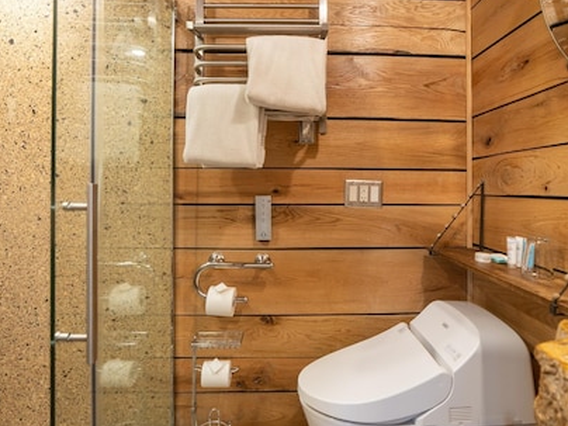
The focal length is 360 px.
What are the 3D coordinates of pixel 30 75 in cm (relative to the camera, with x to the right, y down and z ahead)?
(-102, -57, 149)

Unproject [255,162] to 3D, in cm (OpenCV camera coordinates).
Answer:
(-10, -19, 130)

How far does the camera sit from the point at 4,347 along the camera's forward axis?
157 centimetres

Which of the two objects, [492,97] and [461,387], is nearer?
[461,387]

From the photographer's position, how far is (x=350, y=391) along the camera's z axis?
3.56 feet

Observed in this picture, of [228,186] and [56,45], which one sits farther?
[228,186]

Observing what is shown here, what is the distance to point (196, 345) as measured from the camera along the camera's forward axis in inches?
55.8

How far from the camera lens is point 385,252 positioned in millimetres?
1485

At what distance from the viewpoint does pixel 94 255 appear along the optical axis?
912 millimetres

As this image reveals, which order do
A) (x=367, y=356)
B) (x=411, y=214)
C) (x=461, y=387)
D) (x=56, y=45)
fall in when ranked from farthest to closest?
(x=411, y=214) > (x=367, y=356) > (x=461, y=387) > (x=56, y=45)

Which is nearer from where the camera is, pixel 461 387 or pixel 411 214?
pixel 461 387

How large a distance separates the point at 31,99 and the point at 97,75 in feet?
2.74

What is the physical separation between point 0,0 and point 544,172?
2.14 meters

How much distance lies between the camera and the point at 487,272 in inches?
42.1

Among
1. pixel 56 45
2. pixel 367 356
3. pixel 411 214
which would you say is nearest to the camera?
pixel 56 45

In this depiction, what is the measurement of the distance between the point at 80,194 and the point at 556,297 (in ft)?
3.79

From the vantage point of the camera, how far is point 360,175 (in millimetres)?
1467

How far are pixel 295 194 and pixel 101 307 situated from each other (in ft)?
2.63

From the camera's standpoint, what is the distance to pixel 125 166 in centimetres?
107

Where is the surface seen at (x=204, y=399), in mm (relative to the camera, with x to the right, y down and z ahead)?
(-317, 764, 1550)

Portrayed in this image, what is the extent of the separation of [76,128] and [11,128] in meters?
0.92

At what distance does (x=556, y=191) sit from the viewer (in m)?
1.02

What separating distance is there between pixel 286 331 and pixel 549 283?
967 mm
